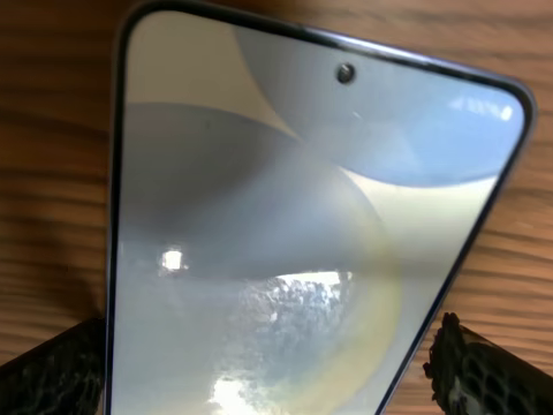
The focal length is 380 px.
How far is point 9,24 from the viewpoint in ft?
0.209

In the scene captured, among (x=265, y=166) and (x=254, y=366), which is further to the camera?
(x=254, y=366)

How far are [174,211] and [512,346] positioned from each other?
104 millimetres

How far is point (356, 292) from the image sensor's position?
9.1 cm

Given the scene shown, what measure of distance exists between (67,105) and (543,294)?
0.123 m

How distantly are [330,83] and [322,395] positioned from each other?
0.084m

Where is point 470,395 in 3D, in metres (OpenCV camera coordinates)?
(0.043, 0.042, 0.083)

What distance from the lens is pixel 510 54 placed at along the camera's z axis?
72mm

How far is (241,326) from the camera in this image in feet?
0.302

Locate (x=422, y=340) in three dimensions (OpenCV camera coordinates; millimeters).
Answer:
(41, 37, 104)

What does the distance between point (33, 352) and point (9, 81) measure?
2.03 inches

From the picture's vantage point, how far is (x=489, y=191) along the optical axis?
0.083 metres

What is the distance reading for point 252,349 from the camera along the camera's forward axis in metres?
0.095

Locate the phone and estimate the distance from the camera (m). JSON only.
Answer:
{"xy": [298, 219], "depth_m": 0.081}

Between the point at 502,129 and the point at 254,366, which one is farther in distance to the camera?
the point at 254,366

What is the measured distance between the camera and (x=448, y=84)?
0.235 ft

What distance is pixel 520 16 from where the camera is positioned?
0.069 metres
